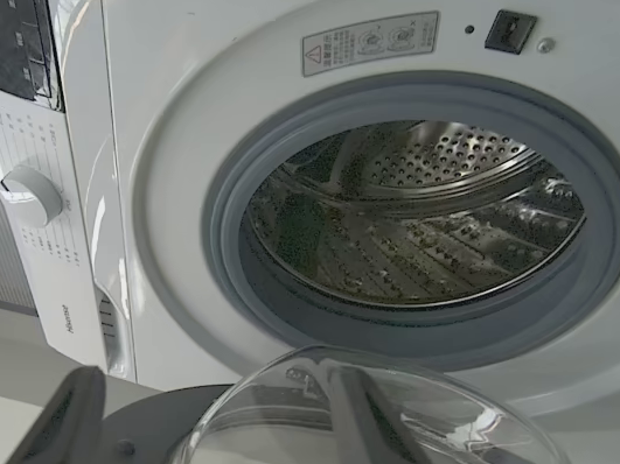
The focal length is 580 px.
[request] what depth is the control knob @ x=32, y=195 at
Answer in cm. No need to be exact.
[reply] 46 centimetres.
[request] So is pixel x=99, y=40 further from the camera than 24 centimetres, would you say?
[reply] Yep.
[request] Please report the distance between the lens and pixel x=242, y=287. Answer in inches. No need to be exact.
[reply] 21 inches.
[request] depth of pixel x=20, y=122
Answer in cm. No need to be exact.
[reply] 43 centimetres.
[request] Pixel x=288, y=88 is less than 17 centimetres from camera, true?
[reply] Nope.
